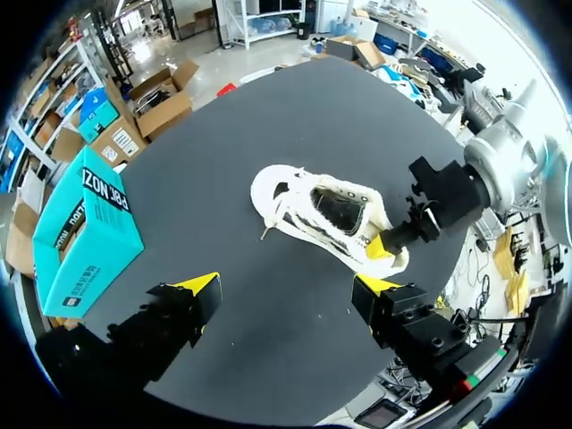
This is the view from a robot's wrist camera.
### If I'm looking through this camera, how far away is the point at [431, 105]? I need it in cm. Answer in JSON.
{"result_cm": 76.7}

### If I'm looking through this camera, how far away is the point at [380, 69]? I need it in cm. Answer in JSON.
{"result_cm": 89.1}

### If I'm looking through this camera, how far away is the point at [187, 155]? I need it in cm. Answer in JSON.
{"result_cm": 34.4}

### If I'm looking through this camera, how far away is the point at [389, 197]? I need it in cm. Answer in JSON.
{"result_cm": 31.9}

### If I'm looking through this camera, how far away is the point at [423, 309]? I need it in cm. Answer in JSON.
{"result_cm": 5.2}

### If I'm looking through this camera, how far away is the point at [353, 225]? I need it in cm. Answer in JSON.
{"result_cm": 19.8}

